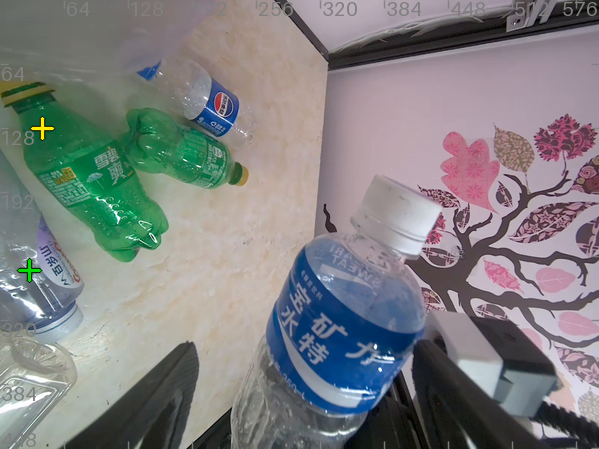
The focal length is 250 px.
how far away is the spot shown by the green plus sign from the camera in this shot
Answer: Close to 0.188 meters.
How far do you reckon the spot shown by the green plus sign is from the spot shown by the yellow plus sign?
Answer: I'd say 0.099 meters.
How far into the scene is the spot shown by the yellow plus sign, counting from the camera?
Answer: Depth: 0.189 meters.
